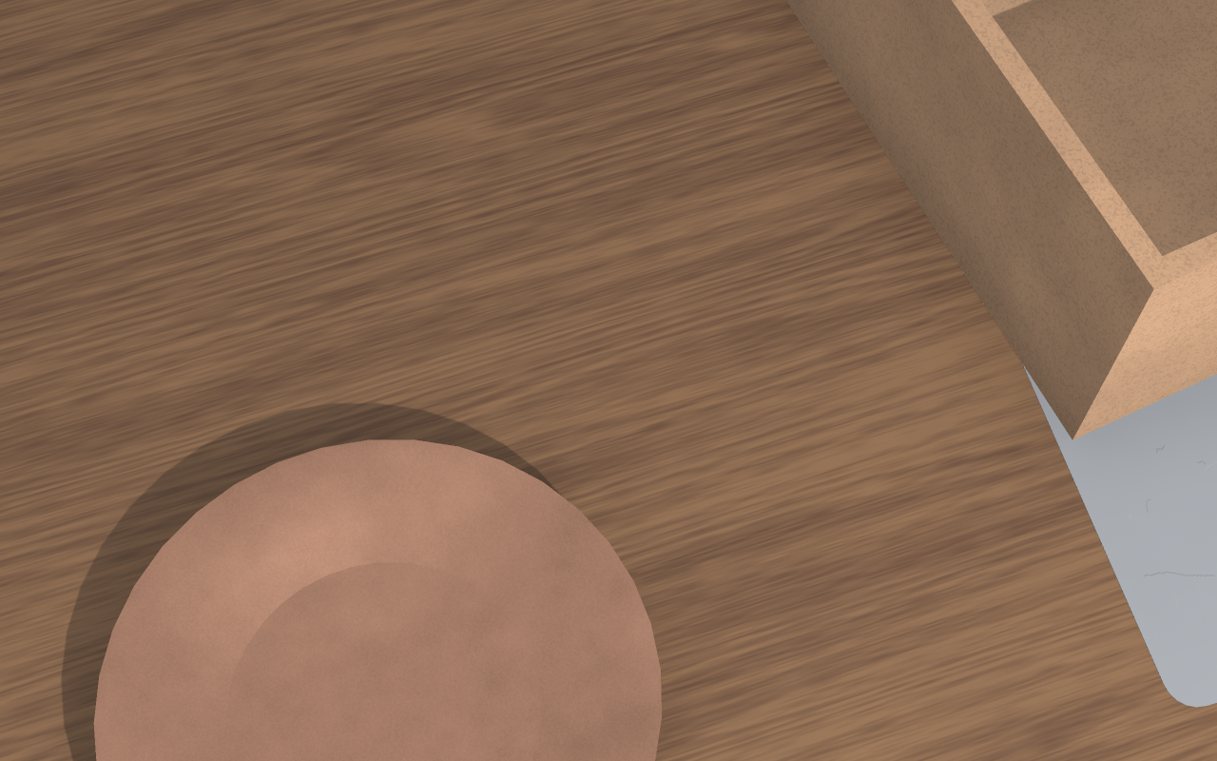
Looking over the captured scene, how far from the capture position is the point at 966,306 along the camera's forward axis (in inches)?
29.90

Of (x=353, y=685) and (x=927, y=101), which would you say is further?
(x=927, y=101)

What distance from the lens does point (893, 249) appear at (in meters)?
0.771

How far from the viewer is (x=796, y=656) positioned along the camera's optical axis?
2.272ft

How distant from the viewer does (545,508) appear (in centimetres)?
69.8

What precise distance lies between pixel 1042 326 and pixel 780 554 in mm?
133

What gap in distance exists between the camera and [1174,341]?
684 millimetres

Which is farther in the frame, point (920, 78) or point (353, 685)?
point (920, 78)

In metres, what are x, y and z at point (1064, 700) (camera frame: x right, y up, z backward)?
(0.167, -0.117, -0.686)

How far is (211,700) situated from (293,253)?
192 millimetres

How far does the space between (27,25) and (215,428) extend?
0.220 metres

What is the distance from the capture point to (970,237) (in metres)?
0.746

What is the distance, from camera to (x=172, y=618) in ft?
2.238

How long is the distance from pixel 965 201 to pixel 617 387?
15.6 cm

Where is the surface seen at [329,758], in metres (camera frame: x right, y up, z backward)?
(-0.100, -0.135, -0.670)

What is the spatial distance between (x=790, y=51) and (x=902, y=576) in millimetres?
245

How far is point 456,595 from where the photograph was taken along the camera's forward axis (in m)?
0.698

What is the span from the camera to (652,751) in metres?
0.655

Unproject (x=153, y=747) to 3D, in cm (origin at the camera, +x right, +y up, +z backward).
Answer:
(-16.1, -13.0, -66.2)

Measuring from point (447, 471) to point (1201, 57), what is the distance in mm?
378
